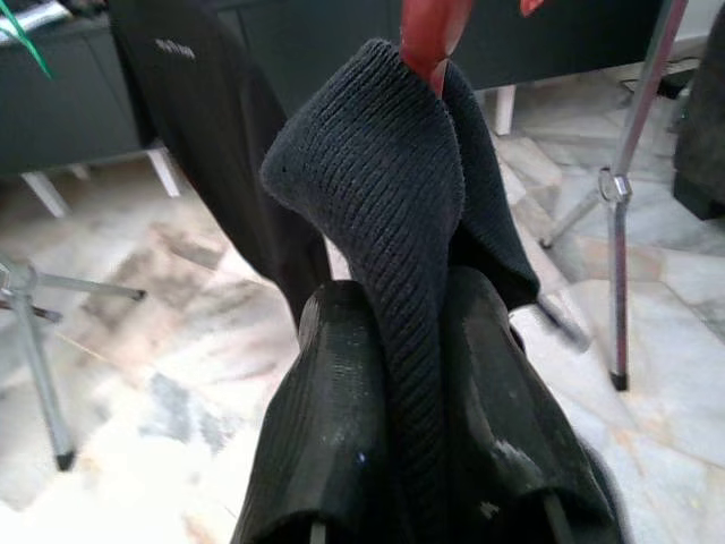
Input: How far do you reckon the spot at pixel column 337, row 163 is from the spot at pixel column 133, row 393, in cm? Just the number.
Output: 104.0
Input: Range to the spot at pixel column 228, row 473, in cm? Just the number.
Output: 81.3
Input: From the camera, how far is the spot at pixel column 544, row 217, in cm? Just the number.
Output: 118.0
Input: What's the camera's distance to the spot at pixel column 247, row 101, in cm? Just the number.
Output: 44.2
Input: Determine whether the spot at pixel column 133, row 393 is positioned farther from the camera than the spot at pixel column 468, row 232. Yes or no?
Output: yes
